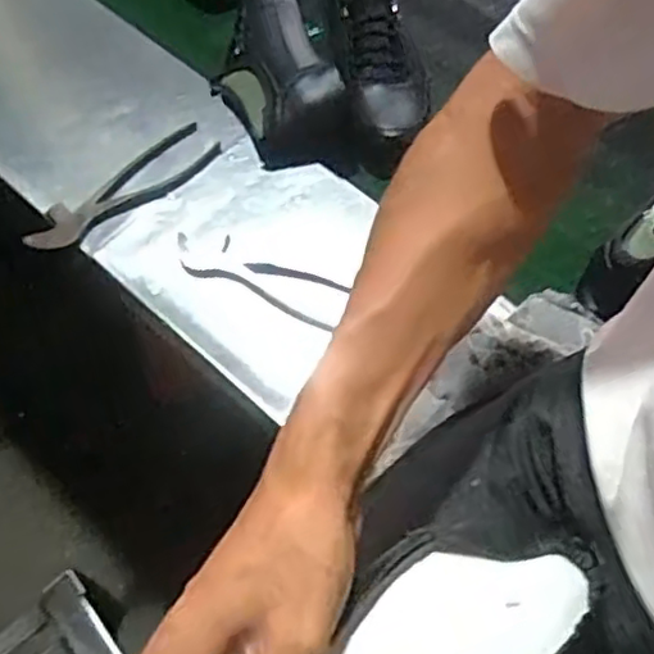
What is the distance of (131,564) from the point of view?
1284mm

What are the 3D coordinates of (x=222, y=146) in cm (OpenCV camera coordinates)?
(-10.6, -18.4, 80.1)

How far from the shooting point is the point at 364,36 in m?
0.819

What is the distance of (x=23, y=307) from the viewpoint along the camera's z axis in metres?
1.264

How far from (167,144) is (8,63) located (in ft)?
0.722

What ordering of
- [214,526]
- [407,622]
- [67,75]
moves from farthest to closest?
[214,526]
[67,75]
[407,622]

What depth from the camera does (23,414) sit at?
1391 mm

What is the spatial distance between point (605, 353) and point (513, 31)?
201 mm

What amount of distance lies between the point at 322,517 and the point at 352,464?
2.9 cm

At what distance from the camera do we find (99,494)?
1.474 meters

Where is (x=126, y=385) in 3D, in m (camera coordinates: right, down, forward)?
(-0.353, 0.097, 1.460)

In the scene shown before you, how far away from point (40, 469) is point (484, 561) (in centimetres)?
116.7

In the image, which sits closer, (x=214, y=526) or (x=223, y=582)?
(x=223, y=582)

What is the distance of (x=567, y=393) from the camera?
1.614 ft

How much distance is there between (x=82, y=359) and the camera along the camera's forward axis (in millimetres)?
1392

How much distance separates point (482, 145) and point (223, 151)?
45.9 cm

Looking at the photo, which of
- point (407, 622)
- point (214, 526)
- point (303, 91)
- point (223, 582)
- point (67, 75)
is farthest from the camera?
point (214, 526)

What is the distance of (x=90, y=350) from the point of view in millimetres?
1390

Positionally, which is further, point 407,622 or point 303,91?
point 303,91

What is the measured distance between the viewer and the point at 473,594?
0.405 m

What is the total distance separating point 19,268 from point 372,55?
0.683 metres

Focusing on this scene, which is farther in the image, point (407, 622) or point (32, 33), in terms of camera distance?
point (32, 33)

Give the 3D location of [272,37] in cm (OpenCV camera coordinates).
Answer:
(-5.6, -29.7, 79.2)
